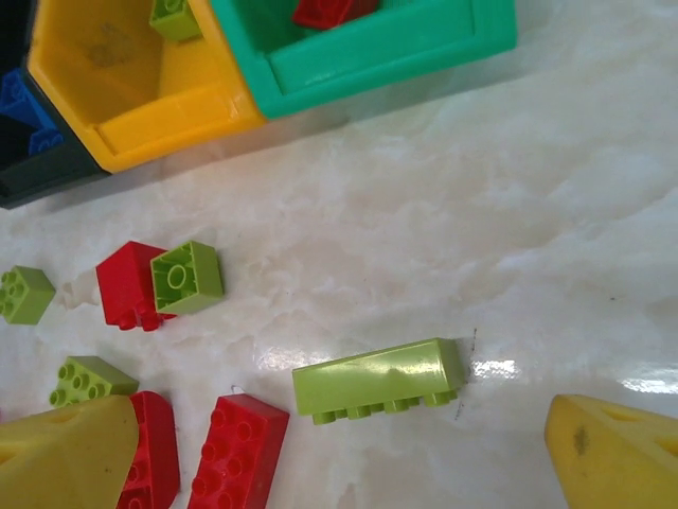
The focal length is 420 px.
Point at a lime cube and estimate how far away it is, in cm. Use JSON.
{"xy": [186, 276], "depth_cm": 22.5}
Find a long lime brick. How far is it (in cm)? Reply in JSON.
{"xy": [379, 380], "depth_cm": 15.8}
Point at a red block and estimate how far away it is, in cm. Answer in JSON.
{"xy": [125, 284], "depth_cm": 23.1}
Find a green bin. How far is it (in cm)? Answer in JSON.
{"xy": [380, 53], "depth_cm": 18.0}
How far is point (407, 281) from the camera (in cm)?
19.3
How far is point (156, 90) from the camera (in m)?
0.294
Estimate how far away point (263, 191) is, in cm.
24.2
